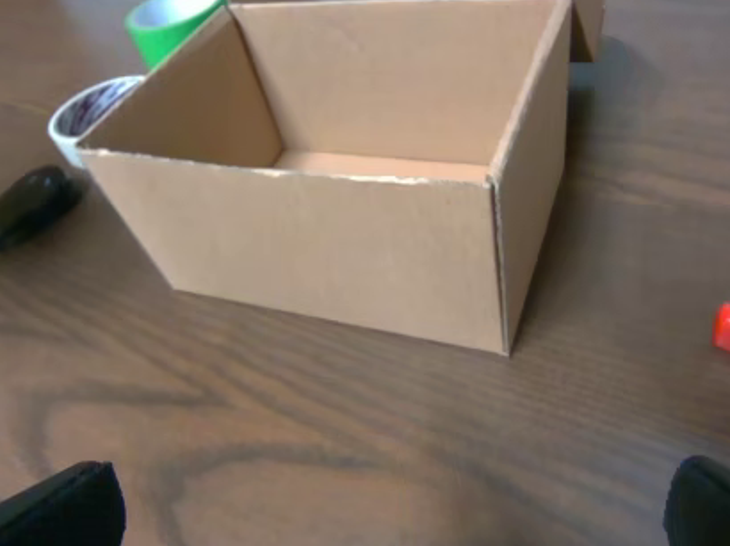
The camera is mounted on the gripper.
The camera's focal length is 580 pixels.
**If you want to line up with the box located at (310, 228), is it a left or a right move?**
left

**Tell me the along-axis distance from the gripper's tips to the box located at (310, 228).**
0.147 m

